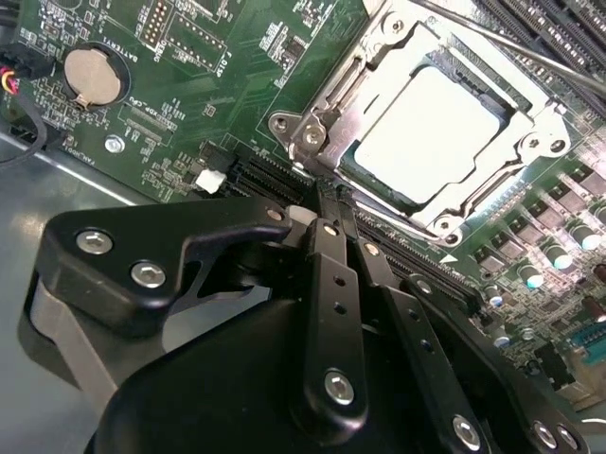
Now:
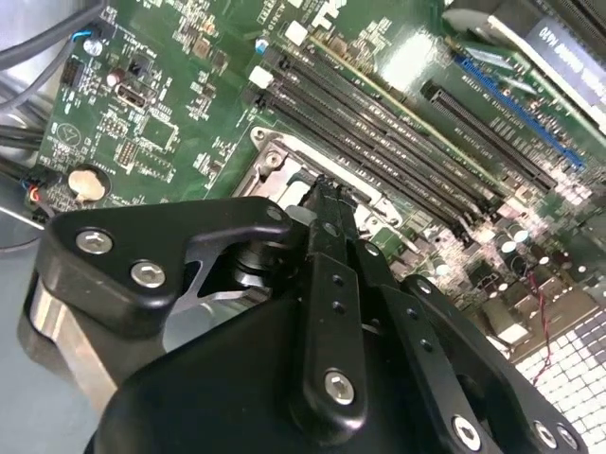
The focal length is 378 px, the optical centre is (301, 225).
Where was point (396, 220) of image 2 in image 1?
[562, 144]
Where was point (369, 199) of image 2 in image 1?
[530, 105]
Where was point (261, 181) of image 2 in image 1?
[370, 68]
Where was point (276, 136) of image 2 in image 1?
out of view
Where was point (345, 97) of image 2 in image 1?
out of view
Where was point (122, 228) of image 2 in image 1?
on the gripper
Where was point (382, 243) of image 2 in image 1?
[529, 182]
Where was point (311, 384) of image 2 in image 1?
on the gripper
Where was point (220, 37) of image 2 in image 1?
out of view
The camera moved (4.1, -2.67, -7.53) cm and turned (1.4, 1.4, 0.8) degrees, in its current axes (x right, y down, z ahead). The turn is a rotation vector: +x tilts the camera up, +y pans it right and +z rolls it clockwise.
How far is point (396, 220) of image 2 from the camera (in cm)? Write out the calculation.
Same point in image 1: (562, 144)
Lens distortion: small
Corrected for the turn = (562, 144) rotated by (-1.4, -1.4, -0.8) degrees = (546, 151)
Parallax in x = 546 − 396 = 150 px
Pixels from centre = 546 − 301 = 245 px
Depth = (focal length × move right − pixels from centre × move ahead) ÷ parallax = (378 × 4.1 − 245 × (-7.53)) ÷ 150 = (1549.8 − (-1844.85)) ÷ 150 = 3394.65 ÷ 150 = 22.6 cm
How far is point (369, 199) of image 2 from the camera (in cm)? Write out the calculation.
Same point in image 1: (530, 105)
Lens distortion: small
Corrected for the turn = (530, 105) rotated by (-1.4, -1.4, -0.8) degrees = (514, 114)
Parallax in x = 514 − 369 = 145 px
Pixels from centre = 514 − 301 = 213 px
Depth = (focal length × move right − pixels from centre × move ahead) ÷ parallax = (378 × 4.1 − 213 × (-7.53)) ÷ 145 = (1549.8 − (-1603.89)) ÷ 145 = 3153.69 ÷ 145 = 21.7 cm
